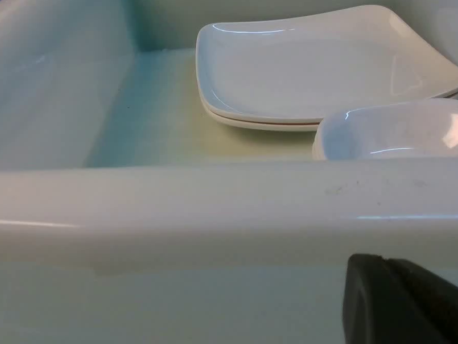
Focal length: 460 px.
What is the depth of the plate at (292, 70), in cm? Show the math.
True span ~ 22.9 cm
Edge pixels: (198, 81), (439, 53)
Span in the image = sqrt((439 - 198)**2 + (81 - 53)**2) = 243 px
Depth = focal length * true span / span in the image = 460 * 22.9 / 243 = 43.3 cm
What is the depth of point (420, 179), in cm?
13.2
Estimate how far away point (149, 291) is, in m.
0.164
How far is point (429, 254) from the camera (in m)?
0.126
